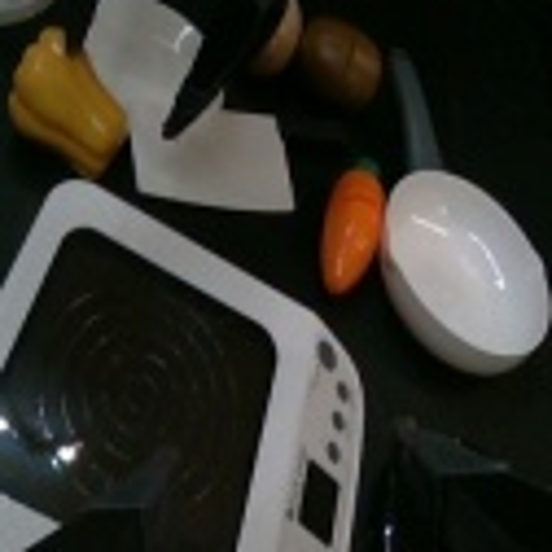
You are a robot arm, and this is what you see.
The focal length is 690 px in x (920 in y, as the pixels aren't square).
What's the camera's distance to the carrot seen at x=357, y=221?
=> Roughly 38.1 centimeters
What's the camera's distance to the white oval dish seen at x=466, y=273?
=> Roughly 41.9 centimeters
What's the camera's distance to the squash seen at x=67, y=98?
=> Roughly 33.7 centimeters
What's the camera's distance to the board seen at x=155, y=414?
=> Roughly 28.0 centimeters
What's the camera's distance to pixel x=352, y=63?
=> Roughly 43.7 centimeters
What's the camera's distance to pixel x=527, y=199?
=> Roughly 48.6 centimeters
